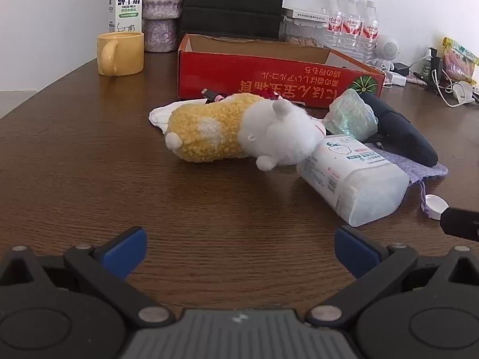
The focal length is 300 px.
Would sliding the yellow mug leftward in the image start closing the horizontal gap to the yellow-and-white plush toy?
no
Sorting the image centre and the yellow mug by x descending, which comes first, the centre or the object?
the centre
Which is safer from a crop that removes the bottom part of the photo, the yellow mug or the yellow-and-white plush toy?
the yellow mug
If a cord tied at the lens exactly reached the yellow mug, would it be too short for the yellow-and-white plush toy?
no
